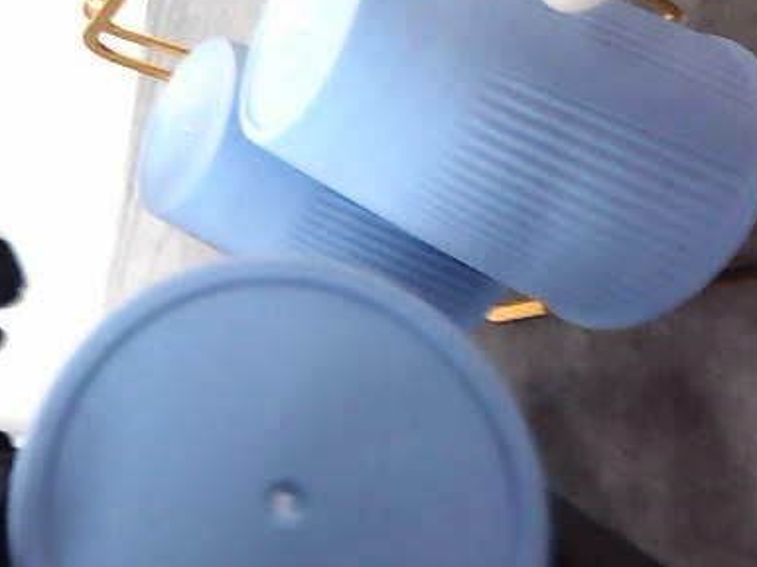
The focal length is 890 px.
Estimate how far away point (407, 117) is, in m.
0.184
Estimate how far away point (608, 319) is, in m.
0.221
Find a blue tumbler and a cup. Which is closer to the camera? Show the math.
Blue tumbler: pixel (584, 158), depth ≈ 19.1 cm
Cup: pixel (204, 178), depth ≈ 24.5 cm
Comparison: 19.1 < 24.5
Closer to the camera: blue tumbler
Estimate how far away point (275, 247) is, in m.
0.261
